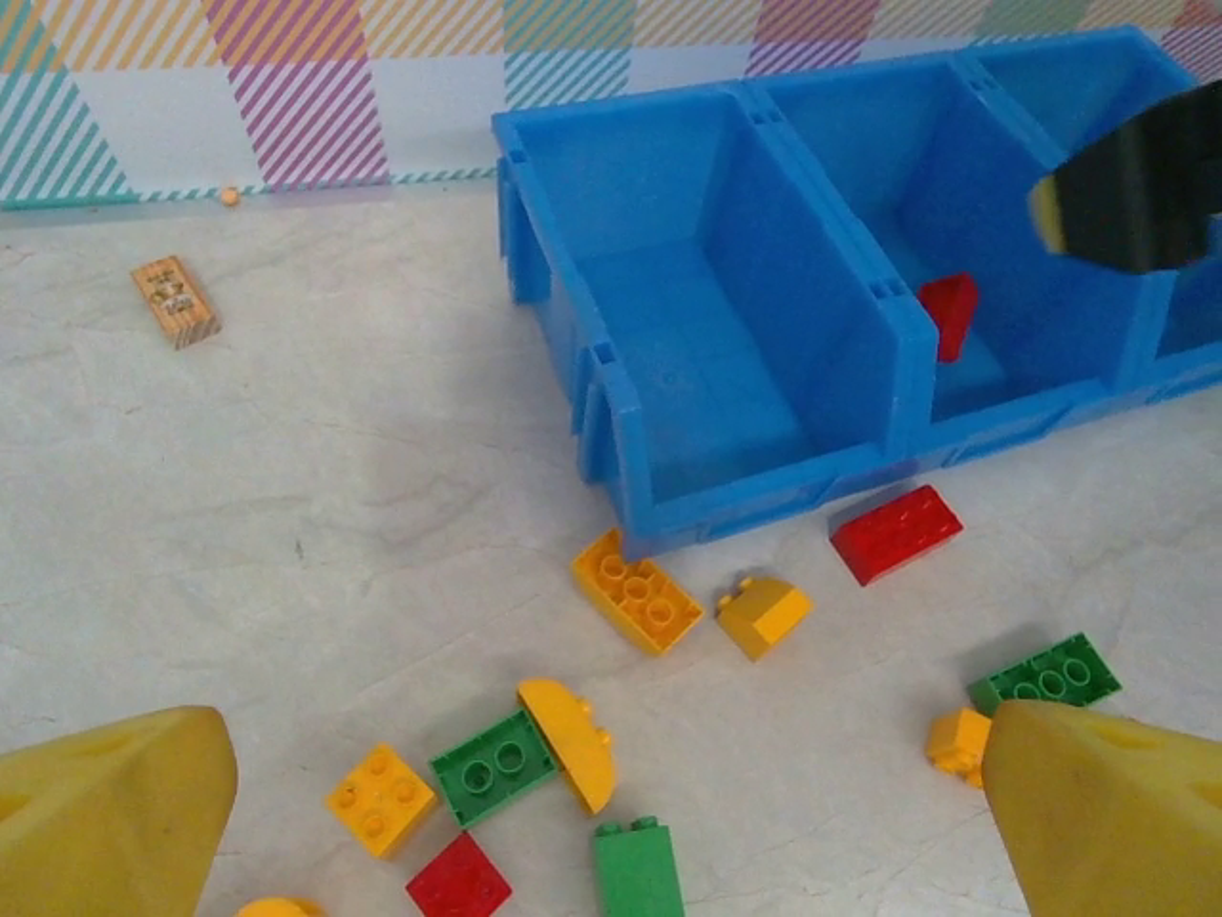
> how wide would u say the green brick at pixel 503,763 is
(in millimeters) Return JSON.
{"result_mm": 32}
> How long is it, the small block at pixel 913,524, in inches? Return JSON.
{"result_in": 2.6}
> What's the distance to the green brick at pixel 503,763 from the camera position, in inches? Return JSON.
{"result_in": 13.1}
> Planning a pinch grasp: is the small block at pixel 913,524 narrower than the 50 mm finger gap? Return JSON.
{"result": true}
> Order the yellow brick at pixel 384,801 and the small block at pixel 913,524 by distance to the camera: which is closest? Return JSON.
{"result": "yellow brick"}
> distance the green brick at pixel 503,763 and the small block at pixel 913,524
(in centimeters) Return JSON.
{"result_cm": 24.8}
